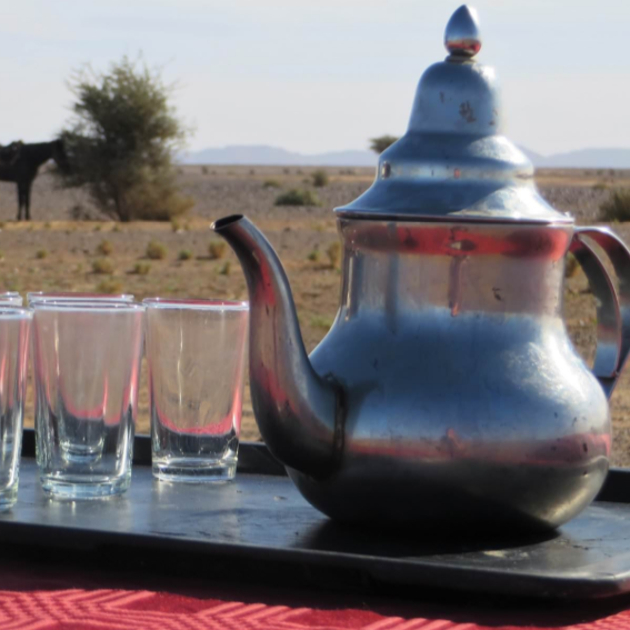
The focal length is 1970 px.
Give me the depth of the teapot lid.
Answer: 877 millimetres, roughly.
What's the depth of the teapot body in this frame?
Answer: About 836 millimetres.
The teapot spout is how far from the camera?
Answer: Close to 862 millimetres.
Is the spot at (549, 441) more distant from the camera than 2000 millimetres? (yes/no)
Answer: No
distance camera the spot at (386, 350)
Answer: That's 853 millimetres.
